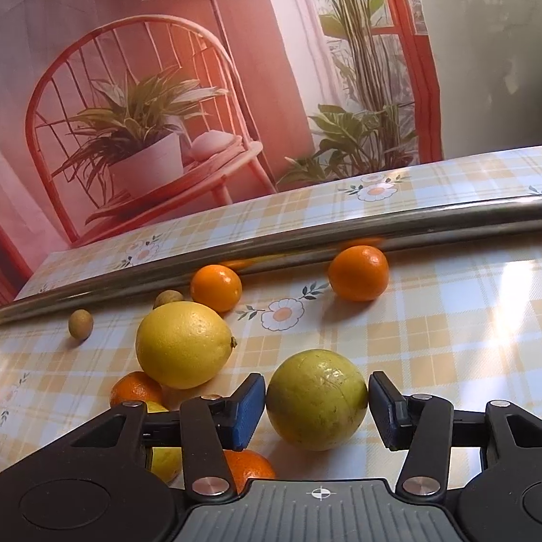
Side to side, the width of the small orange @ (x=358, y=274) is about 3.9 cm.
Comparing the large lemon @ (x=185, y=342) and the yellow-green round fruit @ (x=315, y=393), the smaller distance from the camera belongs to the yellow-green round fruit.
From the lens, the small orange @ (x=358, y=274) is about 22.1 cm away.
